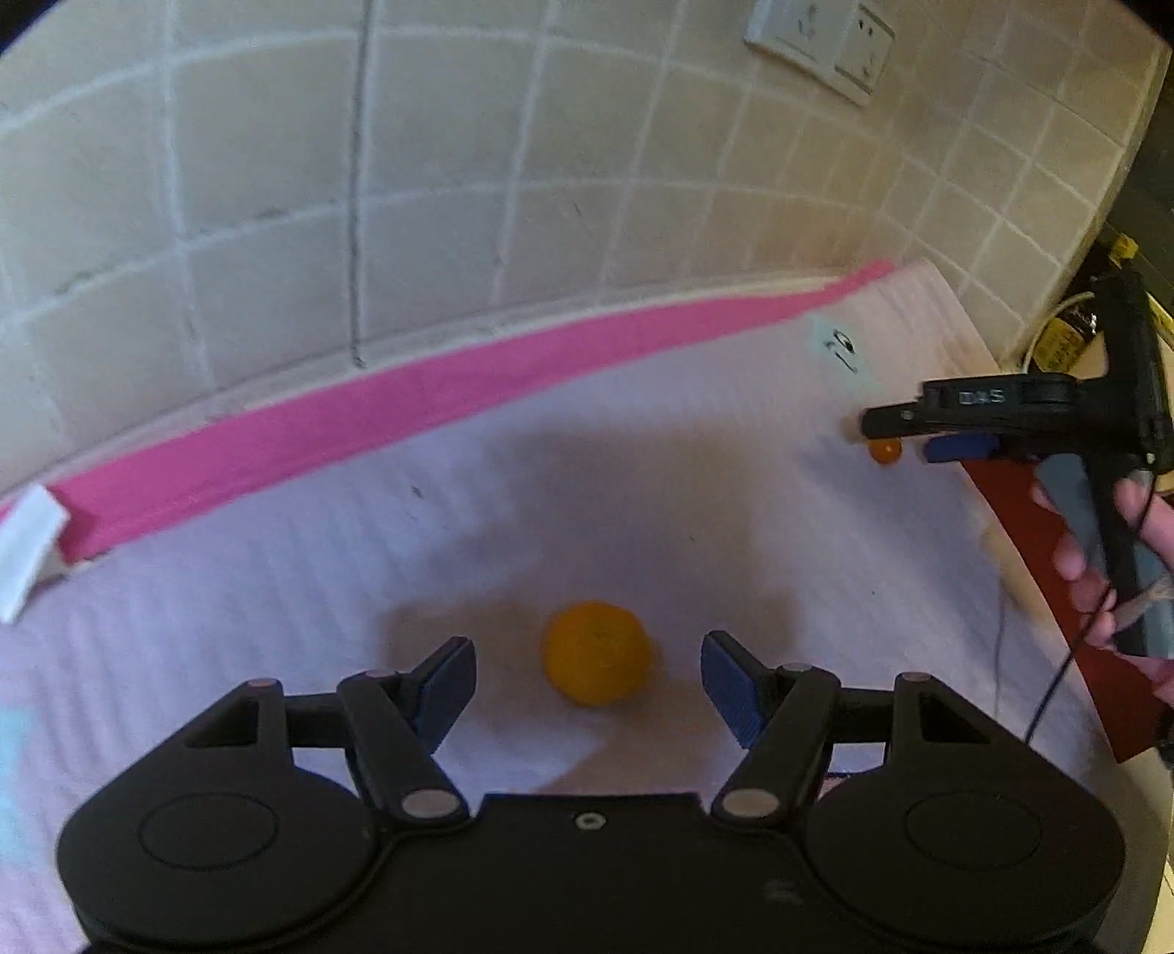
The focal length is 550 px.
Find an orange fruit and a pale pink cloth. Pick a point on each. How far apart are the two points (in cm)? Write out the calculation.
Orange fruit: at (596, 652), depth ~ 17.7 cm
Pale pink cloth: at (513, 514), depth ~ 22.6 cm
Offset across the image ~ 5.7 cm
Depth offset = 22.6 - 17.7 = 4.9 cm
Total distance = sqrt(offset across the image**2 + depth offset**2) = sqrt(5.7**2 + 4.9**2) = 7.5 cm
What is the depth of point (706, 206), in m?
0.311
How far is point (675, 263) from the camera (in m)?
0.338
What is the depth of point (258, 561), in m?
0.180
